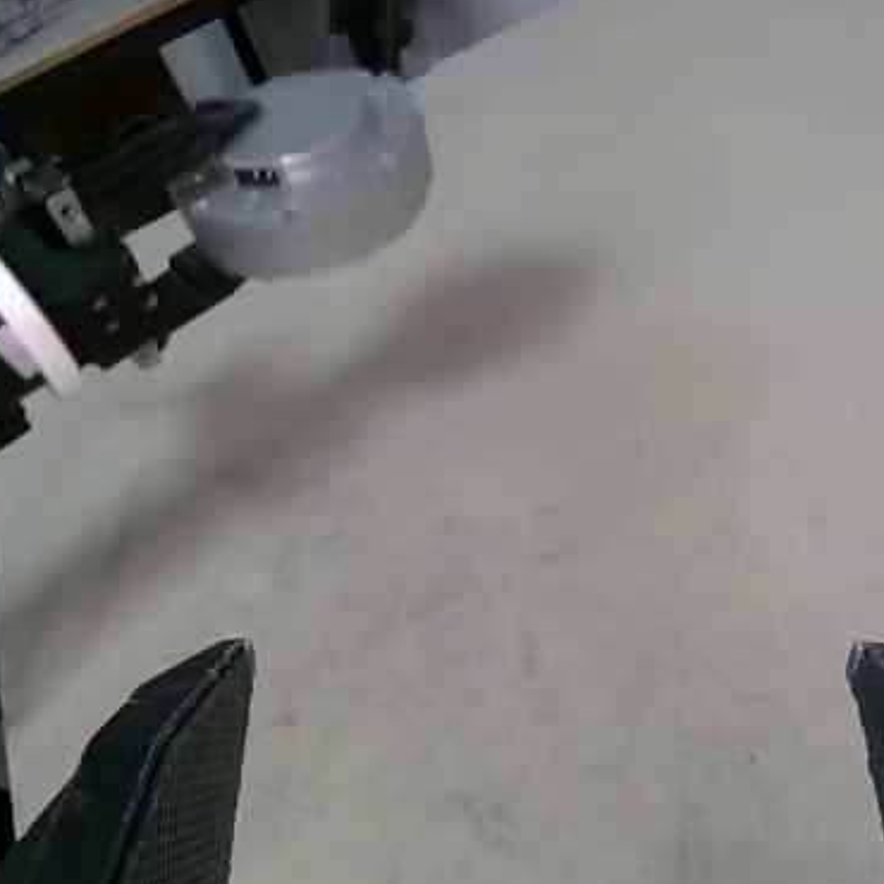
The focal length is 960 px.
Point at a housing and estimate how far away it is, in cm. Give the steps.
Position in the image: (299, 173)
Edges: (172, 196), (429, 153)
Span in pixels = sqrt((429 - 172)**2 + (196 - 153)**2) = 261 px
Actual span ~ 7.9 cm
Depth = focal length * actual span / span in pixels = 960 * 7.9 / 261 = 29.1 cm
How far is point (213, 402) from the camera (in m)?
0.425
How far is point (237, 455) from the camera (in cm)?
38.5
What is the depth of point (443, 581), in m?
0.290
